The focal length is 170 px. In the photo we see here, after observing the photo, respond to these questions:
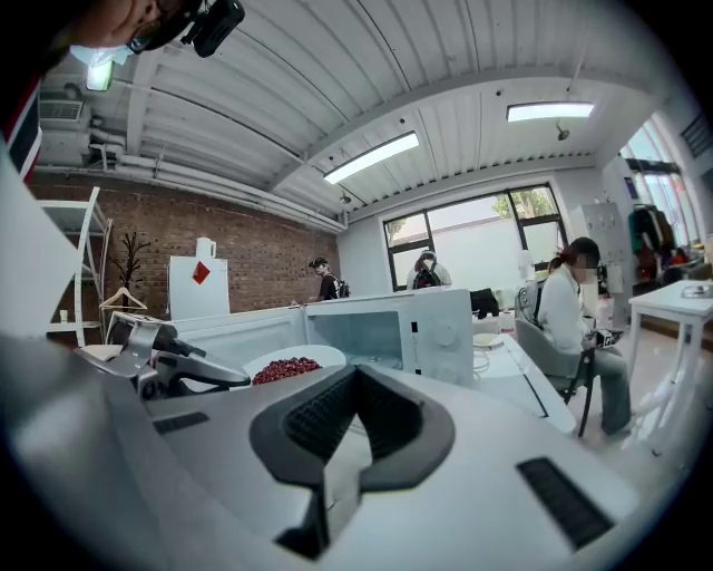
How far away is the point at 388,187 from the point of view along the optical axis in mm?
2704

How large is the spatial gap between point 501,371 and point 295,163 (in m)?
2.512

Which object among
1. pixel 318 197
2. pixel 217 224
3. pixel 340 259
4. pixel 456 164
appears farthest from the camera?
pixel 340 259

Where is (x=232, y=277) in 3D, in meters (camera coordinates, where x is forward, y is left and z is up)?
(1.799, 1.550, 0.056)

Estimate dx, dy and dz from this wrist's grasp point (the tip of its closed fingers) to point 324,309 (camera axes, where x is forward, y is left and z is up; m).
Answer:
(0.291, 0.071, -0.014)

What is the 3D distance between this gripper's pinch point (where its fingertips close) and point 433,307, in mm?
206

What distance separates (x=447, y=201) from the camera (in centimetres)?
261.0

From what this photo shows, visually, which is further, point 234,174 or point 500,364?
point 234,174

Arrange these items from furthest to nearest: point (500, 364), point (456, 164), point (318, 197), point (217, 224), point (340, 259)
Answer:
1. point (340, 259)
2. point (318, 197)
3. point (456, 164)
4. point (217, 224)
5. point (500, 364)

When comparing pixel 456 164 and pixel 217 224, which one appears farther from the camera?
pixel 456 164

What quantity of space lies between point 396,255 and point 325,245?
1443 mm

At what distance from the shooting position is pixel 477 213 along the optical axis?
2.388 m

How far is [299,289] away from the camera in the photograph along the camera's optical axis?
2.670 m

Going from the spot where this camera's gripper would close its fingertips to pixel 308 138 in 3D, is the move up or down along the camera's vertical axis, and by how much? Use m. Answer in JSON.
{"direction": "up", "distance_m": 1.657}

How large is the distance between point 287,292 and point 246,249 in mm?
877

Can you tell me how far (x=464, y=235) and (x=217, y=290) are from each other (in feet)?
11.225

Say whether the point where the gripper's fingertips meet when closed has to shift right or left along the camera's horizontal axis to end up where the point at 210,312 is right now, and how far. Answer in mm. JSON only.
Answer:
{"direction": "left", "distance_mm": 1204}

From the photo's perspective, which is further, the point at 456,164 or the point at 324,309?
the point at 456,164

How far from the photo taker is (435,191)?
2.510 meters

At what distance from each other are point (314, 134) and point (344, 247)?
2349 millimetres

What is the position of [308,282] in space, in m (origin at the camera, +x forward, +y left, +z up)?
(2.852, 0.855, -0.019)

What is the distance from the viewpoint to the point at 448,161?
1.986 metres

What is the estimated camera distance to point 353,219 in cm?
341.8

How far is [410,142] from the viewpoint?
51.25 inches

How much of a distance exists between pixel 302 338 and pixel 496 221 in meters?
3.267

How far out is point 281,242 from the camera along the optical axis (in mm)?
2491

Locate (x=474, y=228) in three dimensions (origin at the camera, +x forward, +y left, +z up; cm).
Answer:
(244.0, -199.4, 91.3)
